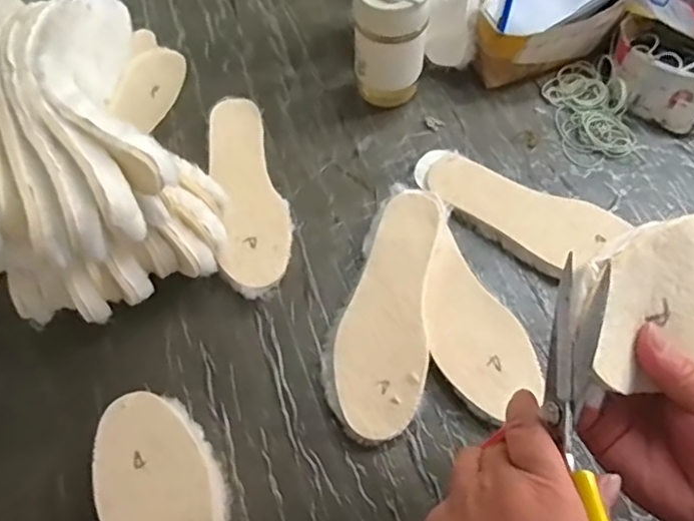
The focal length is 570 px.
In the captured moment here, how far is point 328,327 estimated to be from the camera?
23.19 inches

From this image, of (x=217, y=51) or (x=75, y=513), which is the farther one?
(x=217, y=51)

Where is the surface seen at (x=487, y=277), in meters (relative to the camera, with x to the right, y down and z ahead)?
(0.151, 0.018, 0.612)

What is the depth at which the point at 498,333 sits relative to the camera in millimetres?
561

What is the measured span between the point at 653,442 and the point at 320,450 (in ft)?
1.025

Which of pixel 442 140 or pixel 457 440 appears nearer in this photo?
pixel 457 440

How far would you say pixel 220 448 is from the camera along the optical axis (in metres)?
0.534

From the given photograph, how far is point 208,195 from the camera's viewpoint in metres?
0.568

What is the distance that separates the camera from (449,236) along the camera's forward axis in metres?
0.604

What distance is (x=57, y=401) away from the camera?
557mm

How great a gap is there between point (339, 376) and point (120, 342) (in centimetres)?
23.5

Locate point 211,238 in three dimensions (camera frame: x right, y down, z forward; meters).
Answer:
(-0.133, -0.021, 0.556)

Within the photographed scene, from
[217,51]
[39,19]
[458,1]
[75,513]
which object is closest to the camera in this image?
[39,19]

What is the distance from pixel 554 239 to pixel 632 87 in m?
0.226

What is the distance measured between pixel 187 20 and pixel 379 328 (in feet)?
1.725

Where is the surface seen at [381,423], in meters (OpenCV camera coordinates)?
(0.031, 0.150, 0.524)

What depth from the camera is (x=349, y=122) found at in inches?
28.02

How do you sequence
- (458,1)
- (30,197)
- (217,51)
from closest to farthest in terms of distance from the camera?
1. (30,197)
2. (458,1)
3. (217,51)

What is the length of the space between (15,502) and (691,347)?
554 millimetres

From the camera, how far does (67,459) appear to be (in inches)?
20.93

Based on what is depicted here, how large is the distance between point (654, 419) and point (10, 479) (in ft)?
1.760

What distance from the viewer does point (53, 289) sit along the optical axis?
1.710ft

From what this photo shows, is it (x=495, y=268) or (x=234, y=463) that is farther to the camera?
(x=495, y=268)
